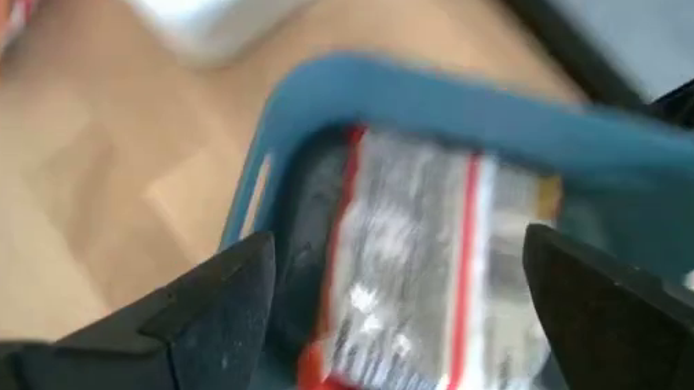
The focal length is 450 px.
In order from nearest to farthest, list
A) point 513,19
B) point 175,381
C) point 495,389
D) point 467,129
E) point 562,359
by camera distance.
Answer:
point 175,381, point 562,359, point 495,389, point 467,129, point 513,19

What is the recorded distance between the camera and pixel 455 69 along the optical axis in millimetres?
266

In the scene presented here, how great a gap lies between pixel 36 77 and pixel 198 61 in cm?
9.0

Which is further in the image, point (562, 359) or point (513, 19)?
point (513, 19)

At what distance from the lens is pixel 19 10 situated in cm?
23.6

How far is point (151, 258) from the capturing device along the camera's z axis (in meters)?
0.234

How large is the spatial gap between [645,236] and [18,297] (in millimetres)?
324

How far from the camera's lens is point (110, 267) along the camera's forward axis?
0.232m

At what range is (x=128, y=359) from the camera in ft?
0.169

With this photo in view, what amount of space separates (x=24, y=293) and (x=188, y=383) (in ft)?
0.703

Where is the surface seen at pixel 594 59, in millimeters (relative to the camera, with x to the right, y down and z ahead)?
(148, -81, 262)

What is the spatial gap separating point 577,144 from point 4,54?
0.311 m

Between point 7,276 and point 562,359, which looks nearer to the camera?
point 562,359

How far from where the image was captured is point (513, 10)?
0.277 meters

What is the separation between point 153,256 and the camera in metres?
0.235

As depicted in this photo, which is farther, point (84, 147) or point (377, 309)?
point (84, 147)

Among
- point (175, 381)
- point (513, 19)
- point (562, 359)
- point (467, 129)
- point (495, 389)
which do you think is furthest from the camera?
point (513, 19)

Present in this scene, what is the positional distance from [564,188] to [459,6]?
5.07 inches

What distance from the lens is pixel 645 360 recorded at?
0.067 meters

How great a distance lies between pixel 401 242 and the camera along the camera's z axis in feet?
0.671

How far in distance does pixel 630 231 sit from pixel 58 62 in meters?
0.332

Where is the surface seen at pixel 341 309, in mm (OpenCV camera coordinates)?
(-2, 48, 189)

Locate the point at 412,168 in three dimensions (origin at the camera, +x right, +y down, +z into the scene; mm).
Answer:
(33, -13, 221)
